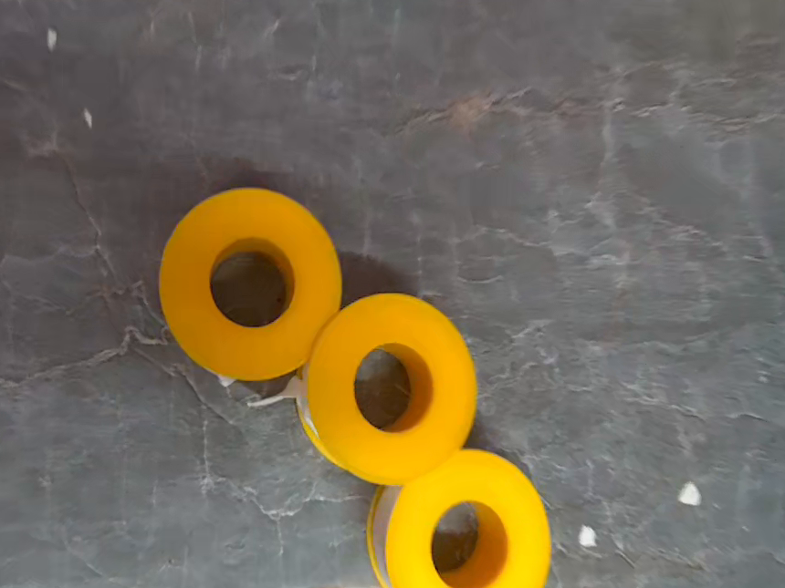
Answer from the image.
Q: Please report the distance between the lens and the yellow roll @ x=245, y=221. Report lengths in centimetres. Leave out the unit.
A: 19.7
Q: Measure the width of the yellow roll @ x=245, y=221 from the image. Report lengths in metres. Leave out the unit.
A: 0.057
